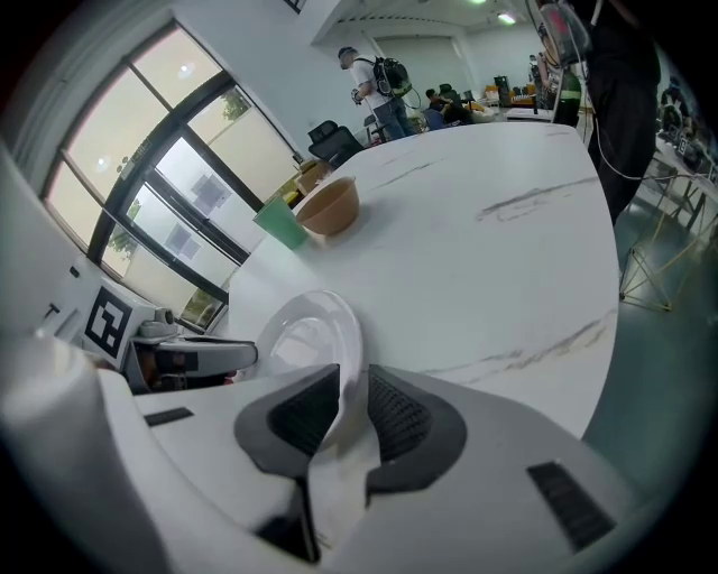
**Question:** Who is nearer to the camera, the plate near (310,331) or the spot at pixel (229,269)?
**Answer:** the plate near (310,331)

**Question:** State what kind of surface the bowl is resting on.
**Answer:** A white marble-patterned tabletop

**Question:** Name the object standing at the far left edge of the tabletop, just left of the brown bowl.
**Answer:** It is a green cup.

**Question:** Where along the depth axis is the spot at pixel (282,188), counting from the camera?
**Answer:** 234.9 cm

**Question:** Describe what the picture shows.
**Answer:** A wrist or hand-held gripper camera looks over a white marble-patterned table with a white plate held at the gripper's jaws, a brown bowl and a green cup, while people stand and sit in the room beyond.

